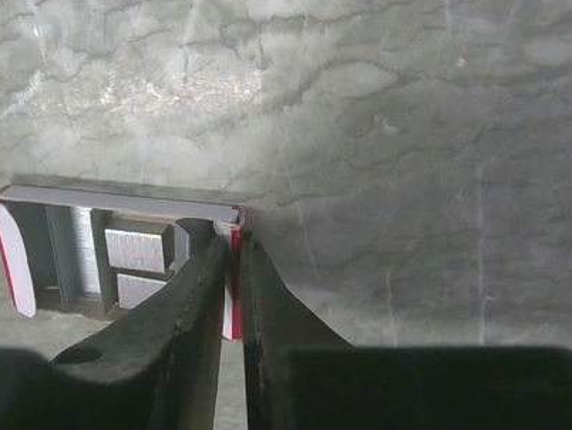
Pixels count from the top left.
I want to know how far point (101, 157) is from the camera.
14.5 cm
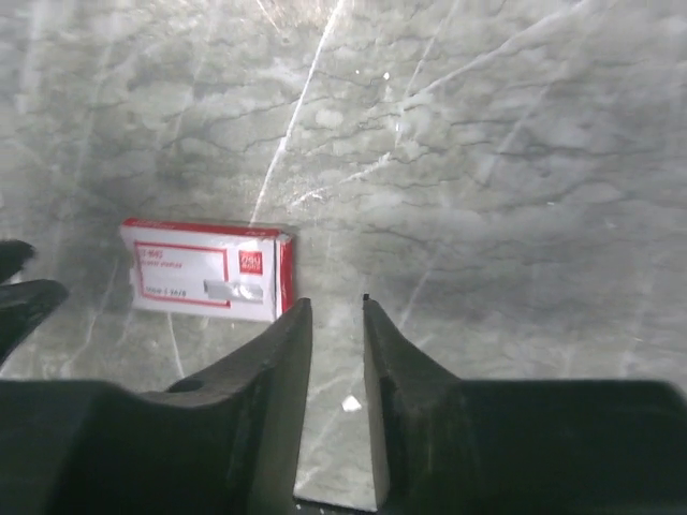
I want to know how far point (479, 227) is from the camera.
16.5 cm
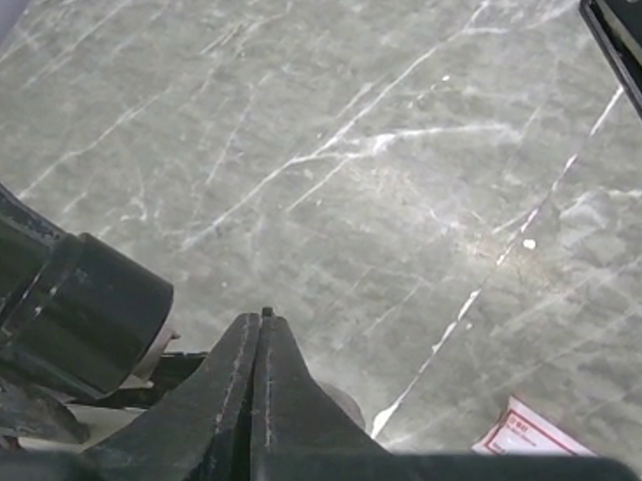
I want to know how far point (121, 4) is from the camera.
59.8 cm
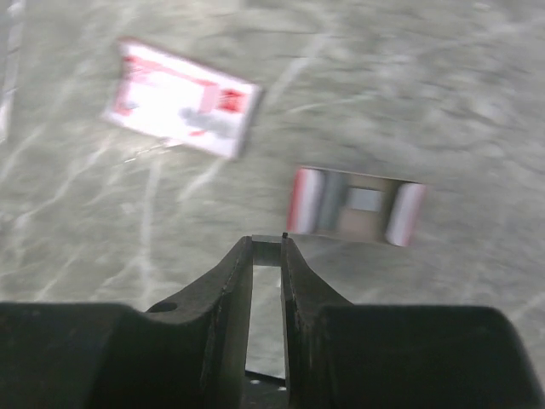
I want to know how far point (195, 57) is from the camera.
16.7 cm
